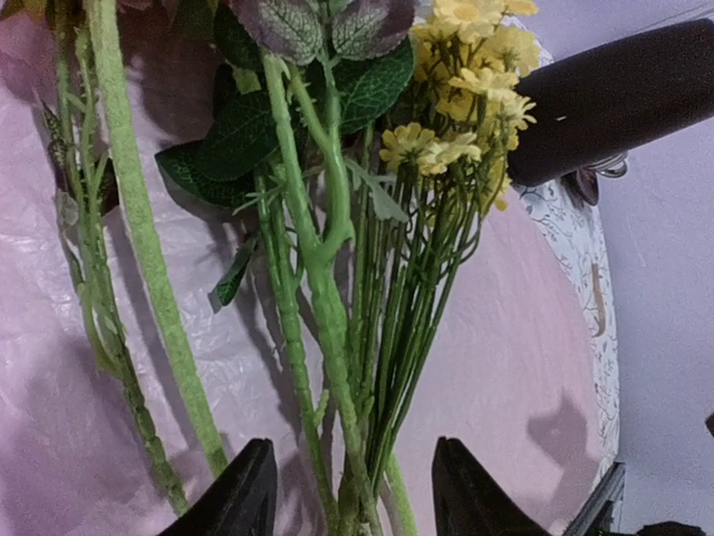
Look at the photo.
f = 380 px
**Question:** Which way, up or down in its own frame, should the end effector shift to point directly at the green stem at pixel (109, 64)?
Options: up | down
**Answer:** up

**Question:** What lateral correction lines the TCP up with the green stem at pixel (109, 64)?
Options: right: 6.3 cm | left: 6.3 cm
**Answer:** left: 6.3 cm

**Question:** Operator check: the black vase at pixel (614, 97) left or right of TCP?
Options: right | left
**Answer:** right

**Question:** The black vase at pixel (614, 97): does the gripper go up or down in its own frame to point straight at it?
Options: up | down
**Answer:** up

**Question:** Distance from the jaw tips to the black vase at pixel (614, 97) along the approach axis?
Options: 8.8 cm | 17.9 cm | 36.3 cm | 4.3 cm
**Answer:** 17.9 cm

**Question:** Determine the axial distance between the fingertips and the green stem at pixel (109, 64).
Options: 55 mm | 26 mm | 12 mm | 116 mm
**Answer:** 26 mm

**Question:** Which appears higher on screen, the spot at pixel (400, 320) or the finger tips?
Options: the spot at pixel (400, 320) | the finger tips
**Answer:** the spot at pixel (400, 320)

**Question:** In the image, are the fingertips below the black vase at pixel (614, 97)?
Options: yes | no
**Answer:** yes

